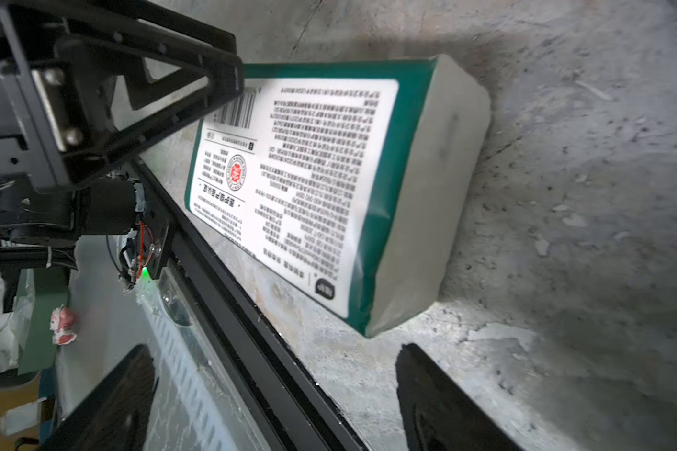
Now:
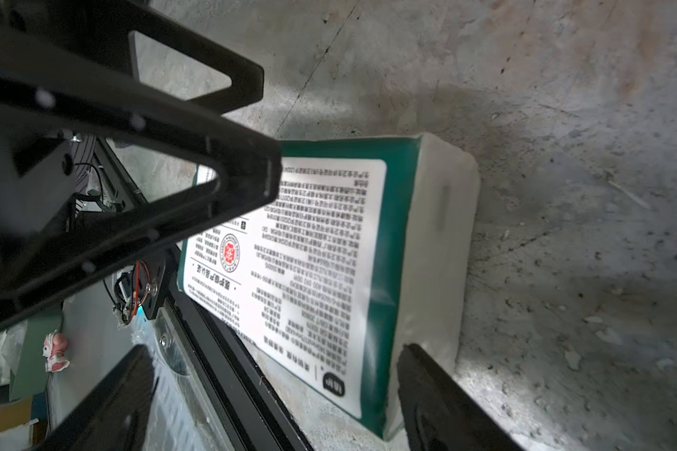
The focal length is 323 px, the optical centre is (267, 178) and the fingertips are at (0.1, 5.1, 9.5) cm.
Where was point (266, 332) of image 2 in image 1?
[266, 244]
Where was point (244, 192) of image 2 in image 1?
[224, 89]
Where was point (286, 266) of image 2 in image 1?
[289, 184]
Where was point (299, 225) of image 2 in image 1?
[306, 145]
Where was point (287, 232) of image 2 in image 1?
[294, 152]
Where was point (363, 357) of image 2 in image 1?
[354, 264]
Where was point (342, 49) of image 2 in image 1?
out of view
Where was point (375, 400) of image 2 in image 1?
[362, 301]
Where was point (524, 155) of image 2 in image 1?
[502, 69]
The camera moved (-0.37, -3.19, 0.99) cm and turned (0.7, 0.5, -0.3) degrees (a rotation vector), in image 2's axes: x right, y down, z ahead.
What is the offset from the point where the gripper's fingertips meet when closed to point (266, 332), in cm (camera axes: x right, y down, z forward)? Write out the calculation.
Match in image 1: (266, 244)
Lens distortion: small
With the camera's turn undone = (266, 244) rotated by (-0.7, -0.5, 0.3) degrees = (263, 248)
Disparity in y = 248 − 332 = -84 px
Pixels from centre = 248 − 178 = 70 px
Depth = (focal length × move down − pixels from centre × move ahead) ÷ disparity = (323 × (-3.19) − 70 × 0.99) ÷ (-84) = (-1030.37 − 69.3) ÷ (-84) = -1099.67 ÷ (-84) = 13.1 cm
Right of the camera ≈ 0.0 cm
Down from the camera ≈ 5.8 cm
Offset = (right, down, depth) − fingertips = (0.0, 5.8, 13.1) − (0.1, 5.1, 9.5) = (-0.1, 0.7, 3.6) cm
Is that point where the fingertips would close? no
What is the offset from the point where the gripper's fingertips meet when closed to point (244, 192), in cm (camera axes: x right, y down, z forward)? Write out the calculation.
Match in image 1: (224, 89)
Lens distortion: small, but non-square pixels can throw off triangulation
Depth by eye ≈ 8.7 cm
Right of the camera = (x − centre x) × depth ÷ focal length = (244 − 267) × 8.7 ÷ 323 = -0.6 cm
Down from the camera = (y − centre y) × depth ÷ focal length = (192 − 178) × 8.7 ÷ 323 = 0.4 cm
Offset = (right, down, depth) − fingertips = (-0.6, 0.4, 8.7) − (0.1, 5.1, 9.5) = (-0.7, -4.7, -0.8) cm
Is that point where the fingertips would close? no
